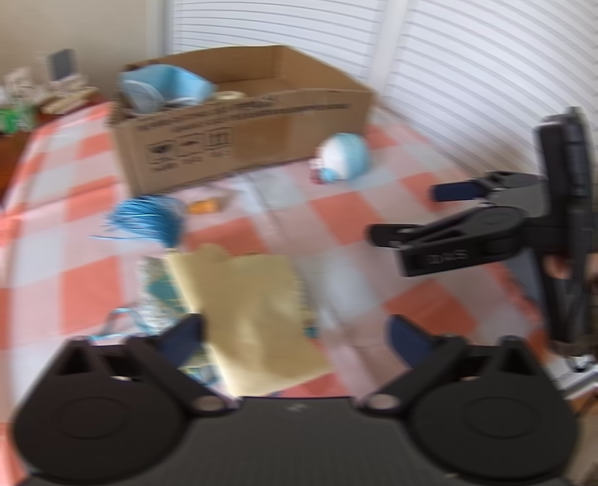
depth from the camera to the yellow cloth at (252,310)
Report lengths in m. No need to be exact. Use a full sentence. From the look of it, the yellow cloth at (252,310) is 0.15 metres from the camera.
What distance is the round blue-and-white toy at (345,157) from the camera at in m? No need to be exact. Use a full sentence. The round blue-and-white toy at (345,157) has a depth from the camera of 0.26 metres.
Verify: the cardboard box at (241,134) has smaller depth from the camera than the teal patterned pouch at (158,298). nope
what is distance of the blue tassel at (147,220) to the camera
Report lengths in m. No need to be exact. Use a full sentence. From where the picture was taken, the blue tassel at (147,220) is about 0.22 metres away.
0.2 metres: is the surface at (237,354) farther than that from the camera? nope
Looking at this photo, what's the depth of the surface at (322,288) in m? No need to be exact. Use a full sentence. Measured from the camera, the surface at (322,288) is 0.20 metres away.
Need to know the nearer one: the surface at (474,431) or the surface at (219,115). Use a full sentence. Comparing the surface at (474,431) and the surface at (219,115), the smaller distance from the camera belongs to the surface at (474,431).
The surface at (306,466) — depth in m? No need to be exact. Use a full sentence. From where the picture was taken, the surface at (306,466) is about 0.04 metres away.
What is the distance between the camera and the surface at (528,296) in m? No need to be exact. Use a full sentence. In this image, the depth of the surface at (528,296) is roughly 0.17 metres.
